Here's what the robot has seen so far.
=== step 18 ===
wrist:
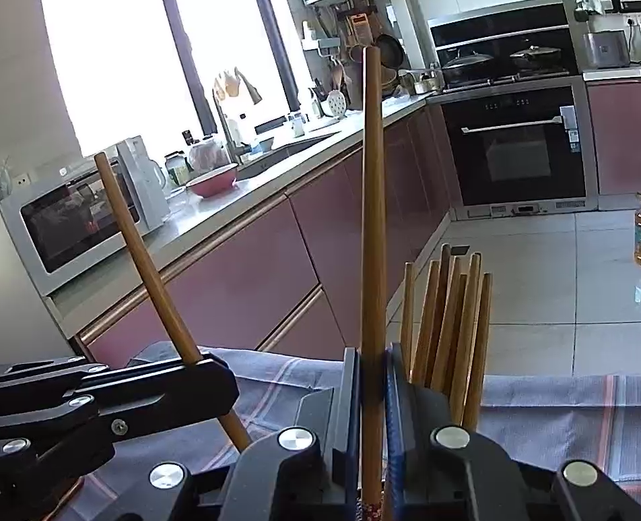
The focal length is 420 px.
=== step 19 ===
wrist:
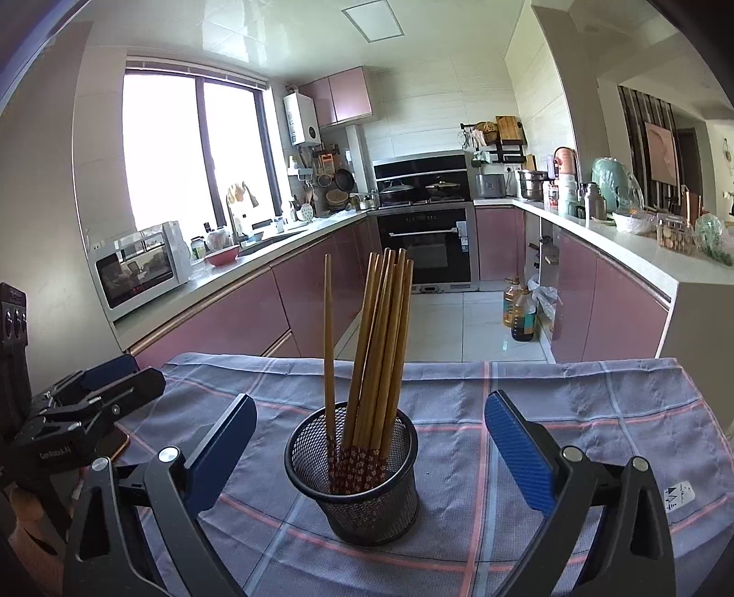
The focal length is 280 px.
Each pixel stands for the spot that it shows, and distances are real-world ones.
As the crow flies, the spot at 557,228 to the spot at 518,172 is 85.6 cm.
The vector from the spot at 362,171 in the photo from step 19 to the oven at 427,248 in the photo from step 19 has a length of 111.9 cm.
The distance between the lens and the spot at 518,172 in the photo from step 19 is 168.7 cm.
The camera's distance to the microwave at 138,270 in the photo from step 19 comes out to 71.3 cm.
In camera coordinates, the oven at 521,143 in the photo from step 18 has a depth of 204.1 cm.
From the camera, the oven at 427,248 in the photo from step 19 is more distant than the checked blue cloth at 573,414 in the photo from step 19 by 209.0 cm.
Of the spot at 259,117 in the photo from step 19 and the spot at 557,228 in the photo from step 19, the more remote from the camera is the spot at 259,117 in the photo from step 19.
